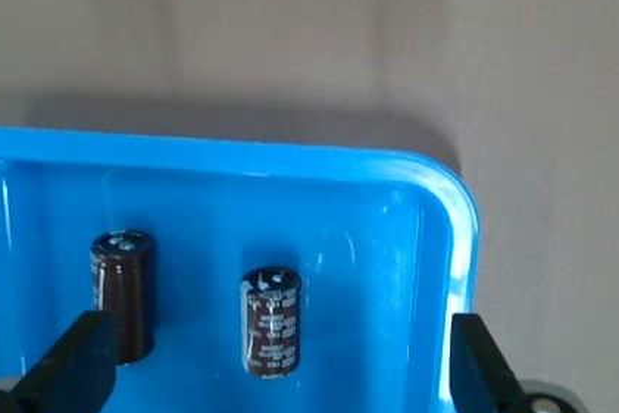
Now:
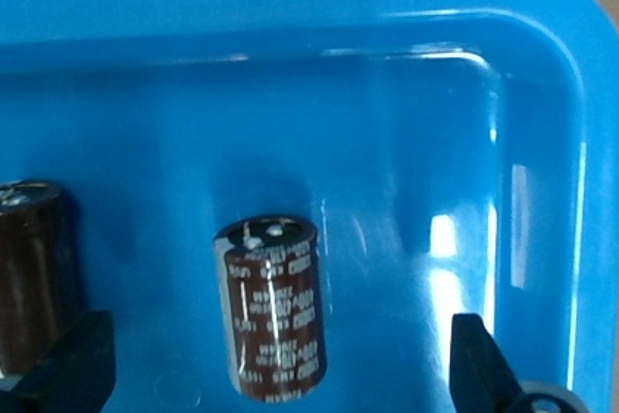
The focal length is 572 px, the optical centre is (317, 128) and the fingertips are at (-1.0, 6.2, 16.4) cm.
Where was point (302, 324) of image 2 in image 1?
[287, 336]
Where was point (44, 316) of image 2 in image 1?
[136, 319]
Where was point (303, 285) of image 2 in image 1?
[290, 314]
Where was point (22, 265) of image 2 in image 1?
[127, 286]
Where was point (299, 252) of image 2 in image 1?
[289, 294]
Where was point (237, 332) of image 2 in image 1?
[249, 336]
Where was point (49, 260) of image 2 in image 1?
[142, 285]
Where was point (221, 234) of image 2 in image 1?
[245, 277]
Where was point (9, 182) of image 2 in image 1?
[118, 232]
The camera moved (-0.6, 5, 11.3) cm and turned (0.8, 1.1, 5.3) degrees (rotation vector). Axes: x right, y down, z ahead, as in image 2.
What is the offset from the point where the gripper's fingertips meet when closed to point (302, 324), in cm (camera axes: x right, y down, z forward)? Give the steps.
In image 1: (287, 336)
Lens distortion: small
With the camera's turn undone = (287, 336) rotated by (-0.8, -1.1, -5.3) degrees = (296, 348)
Shift in y = 348 − 324 = 24 px
Pixels from centre = 348 − 128 = 220 px
Depth = (focal length × move down − pixels from centre × move ahead) ÷ shift = (572 × 5 − 220 × 11.3) ÷ 24 = (2860 − 2486) ÷ 24 = 374 ÷ 24 = 15.6 cm
Right of the camera = (x − centre x) × depth ÷ focal length = (302 − 317) × 15.6 ÷ 572 = -0.4 cm
Down from the camera = (y − centre y) × depth ÷ focal length = (324 − 128) × 15.6 ÷ 572 = 5.3 cm
From the fingertips = (right, down, depth) − fingertips = (-0.4, 5.3, 15.6) − (-1.0, 6.2, 16.4) = (0.6, -0.9, -0.8) cm
Between the fingers? yes
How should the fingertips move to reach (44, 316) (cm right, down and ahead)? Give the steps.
In image 1: (136, 319)
Lens distortion: small
With the camera's turn undone = (136, 319) rotated by (-0.8, -1.1, -5.3) degrees = (142, 346)
Shift in x = 142 − 44 = 98 px
Pixels from centre = 142 − 317 = -175 px
Depth = (focal length × move right − pixels from centre × move ahead) ÷ shift = (572 × (-0.6) − (-175) × 11.3) ÷ 98 = (-343.2 − (-1977.5)) ÷ 98 = 1634.3 ÷ 98 = 16.7 cm
Right of the camera ≈ -8.1 cm
Down from the camera ≈ 5.6 cm
From the fingertips = (right, down, depth) − fingertips = (-8.1, 5.6, 16.7) − (-1.0, 6.2, 16.4) = (-7.1, -0.6, 0.3) cm
Between the fingers? no
